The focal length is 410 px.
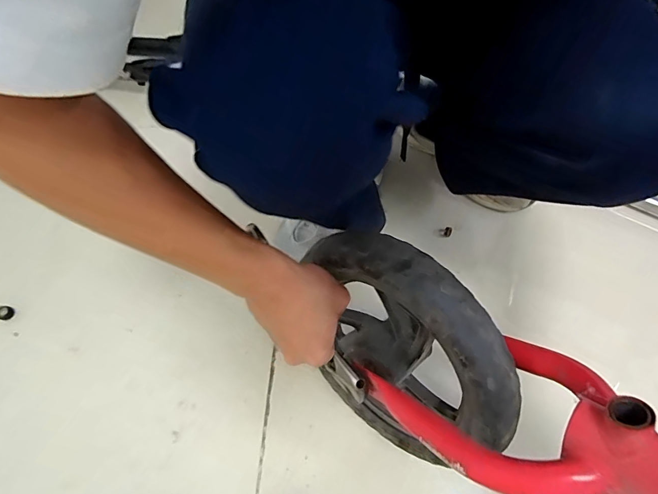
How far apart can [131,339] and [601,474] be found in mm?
578

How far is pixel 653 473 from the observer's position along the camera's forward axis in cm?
20.4

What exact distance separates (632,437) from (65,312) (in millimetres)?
712

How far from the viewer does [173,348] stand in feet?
1.912

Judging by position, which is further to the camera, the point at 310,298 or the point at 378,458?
the point at 378,458

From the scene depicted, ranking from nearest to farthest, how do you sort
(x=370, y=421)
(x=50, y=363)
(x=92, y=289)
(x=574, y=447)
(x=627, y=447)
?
(x=627, y=447) → (x=574, y=447) → (x=370, y=421) → (x=50, y=363) → (x=92, y=289)

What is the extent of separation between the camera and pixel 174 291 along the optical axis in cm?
63.8

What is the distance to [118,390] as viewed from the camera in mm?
562

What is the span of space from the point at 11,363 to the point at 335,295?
510 millimetres

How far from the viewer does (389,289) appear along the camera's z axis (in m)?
0.333

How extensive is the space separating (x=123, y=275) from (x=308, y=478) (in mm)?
417

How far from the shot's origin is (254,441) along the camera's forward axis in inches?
20.09

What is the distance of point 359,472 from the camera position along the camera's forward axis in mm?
480

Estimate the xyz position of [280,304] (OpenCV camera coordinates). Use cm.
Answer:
(-3.6, 4.6, 32.8)

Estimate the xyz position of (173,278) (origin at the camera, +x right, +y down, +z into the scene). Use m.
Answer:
(-0.230, 0.049, 0.650)

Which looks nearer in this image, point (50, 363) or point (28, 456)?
point (28, 456)

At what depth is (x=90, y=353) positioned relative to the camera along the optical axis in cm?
60.1

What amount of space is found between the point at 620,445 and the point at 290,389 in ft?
1.285

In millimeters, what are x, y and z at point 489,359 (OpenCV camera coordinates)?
(123, 86, 293)

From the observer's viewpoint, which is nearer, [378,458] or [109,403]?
[378,458]

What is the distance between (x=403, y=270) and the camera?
0.312 meters

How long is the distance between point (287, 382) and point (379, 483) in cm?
16.7

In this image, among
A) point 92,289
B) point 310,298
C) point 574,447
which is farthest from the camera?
point 92,289
